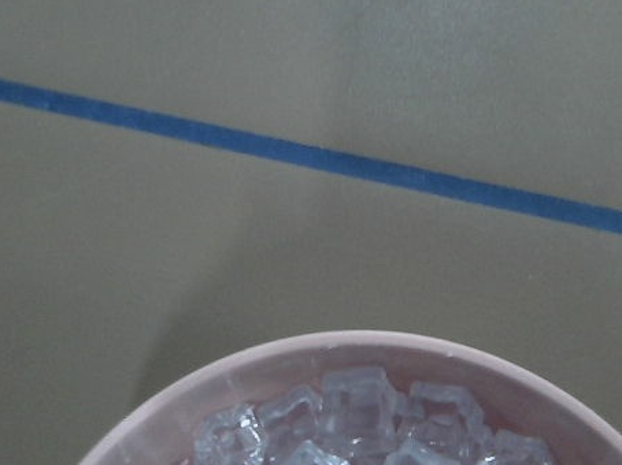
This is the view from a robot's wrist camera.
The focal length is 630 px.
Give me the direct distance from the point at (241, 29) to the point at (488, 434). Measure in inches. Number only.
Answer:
7.9
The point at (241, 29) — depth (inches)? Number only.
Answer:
11.4
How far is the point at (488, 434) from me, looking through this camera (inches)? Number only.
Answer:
8.4
